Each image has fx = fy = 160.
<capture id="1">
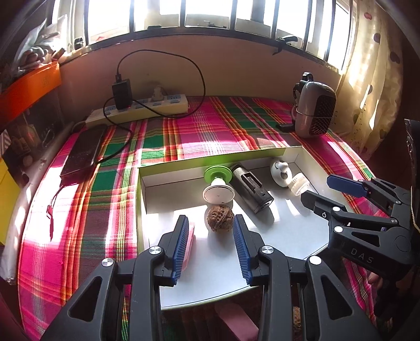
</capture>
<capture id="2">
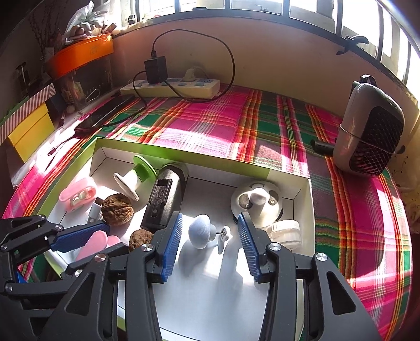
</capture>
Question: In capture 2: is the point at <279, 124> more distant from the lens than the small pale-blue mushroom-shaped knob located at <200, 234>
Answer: Yes.

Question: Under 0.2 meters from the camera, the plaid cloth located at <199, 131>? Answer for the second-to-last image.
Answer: No.

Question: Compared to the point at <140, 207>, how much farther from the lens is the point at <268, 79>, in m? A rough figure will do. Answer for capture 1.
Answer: 0.29 meters.

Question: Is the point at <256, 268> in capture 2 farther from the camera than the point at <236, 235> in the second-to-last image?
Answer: No.

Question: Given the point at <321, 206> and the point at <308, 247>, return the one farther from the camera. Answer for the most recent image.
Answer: The point at <321, 206>.

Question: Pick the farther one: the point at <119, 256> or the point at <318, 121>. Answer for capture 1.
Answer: The point at <318, 121>.

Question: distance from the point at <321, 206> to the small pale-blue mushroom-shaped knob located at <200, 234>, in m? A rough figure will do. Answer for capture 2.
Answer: 0.13 meters.

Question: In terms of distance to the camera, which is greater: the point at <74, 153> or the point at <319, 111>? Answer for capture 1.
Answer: The point at <319, 111>.

